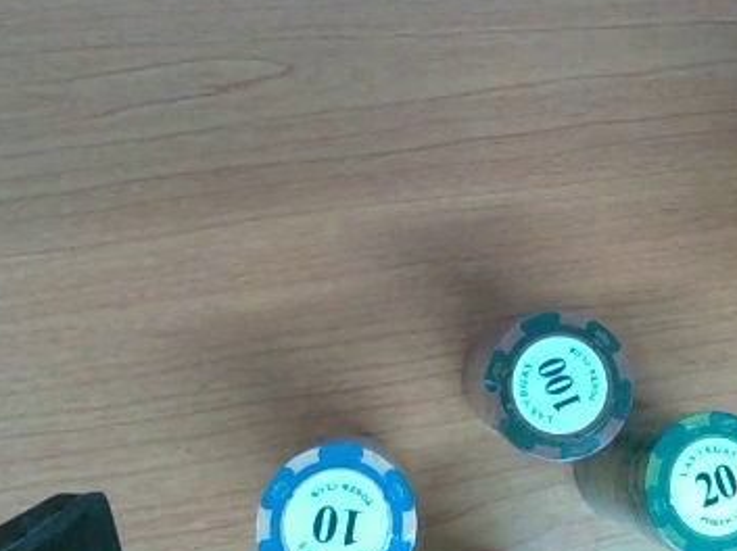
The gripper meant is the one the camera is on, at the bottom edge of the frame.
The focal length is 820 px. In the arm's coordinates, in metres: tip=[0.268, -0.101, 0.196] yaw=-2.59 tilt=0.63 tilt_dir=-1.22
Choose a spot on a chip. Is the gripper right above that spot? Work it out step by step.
Chip: pixel (335, 529)
Going straight down, the gripper lands at: (418, 450)
Gap right in the image: about -0.024 m
Gap up in the image: about -0.014 m
Image right, in the arm's axes = (cos(yaw), sin(yaw)) = (cos(-2.59), sin(-2.59)) = (-0.852, -0.524)
Image up, in the arm's axes = (-sin(yaw), cos(yaw)) = (0.524, -0.852)
Move = gap right * image right + gap up * image up = -0.024 * (-0.852, -0.524) + (-0.014) * (0.524, -0.852) = (0.013, 0.025) m
New position = tip + move = (0.268, -0.101) + (0.013, 0.025) = (0.281, -0.076) m
Distance to move = sqrt(0.013^2 + 0.025^2) = 0.028 m
Lined up (within 0.02 m)? 0.028 >= 0.02, so no
